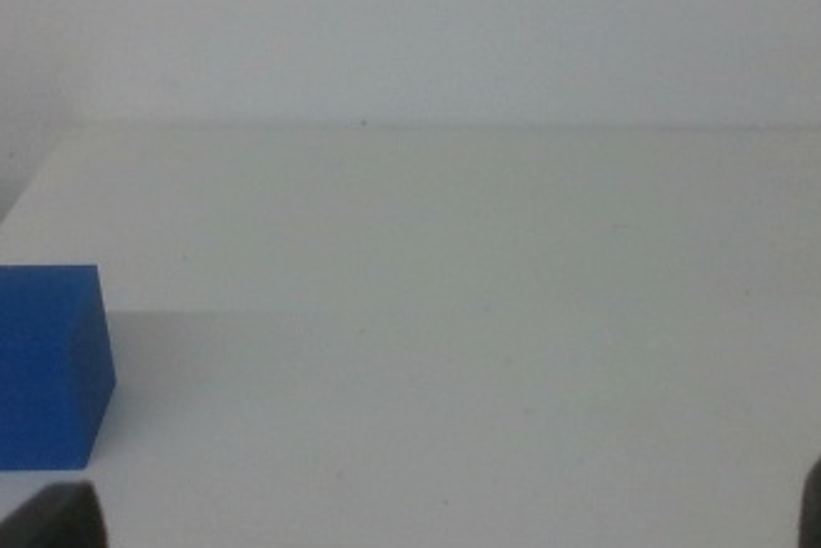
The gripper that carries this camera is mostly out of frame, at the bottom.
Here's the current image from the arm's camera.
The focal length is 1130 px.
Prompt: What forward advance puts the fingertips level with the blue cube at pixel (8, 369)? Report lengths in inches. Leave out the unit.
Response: 9.0

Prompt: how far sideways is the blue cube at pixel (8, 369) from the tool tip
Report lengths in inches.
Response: left: 5.4

